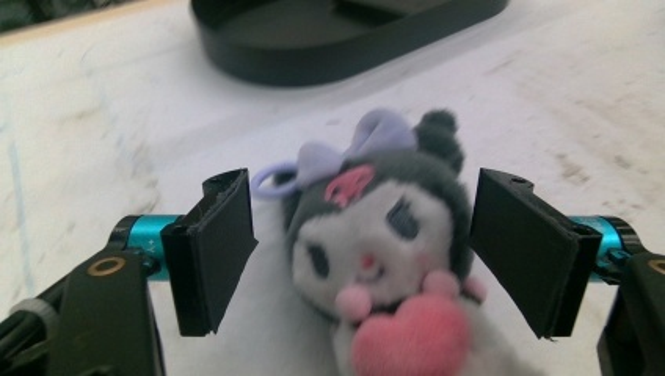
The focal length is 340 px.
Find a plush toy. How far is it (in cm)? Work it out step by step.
Position in the image: (377, 210)
Endpoints: (299, 291), (467, 238)
Span in the image = sqrt((467 - 299)^2 + (291 - 238)^2) = 176 px
Real span: about 5.1 cm
Depth = focal length * real span / span in the image = 340 * 5.1 / 176 = 9.9 cm
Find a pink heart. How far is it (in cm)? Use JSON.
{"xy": [410, 343], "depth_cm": 9.3}
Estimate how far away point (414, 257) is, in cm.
9.4
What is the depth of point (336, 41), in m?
0.21
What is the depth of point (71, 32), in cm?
28.5
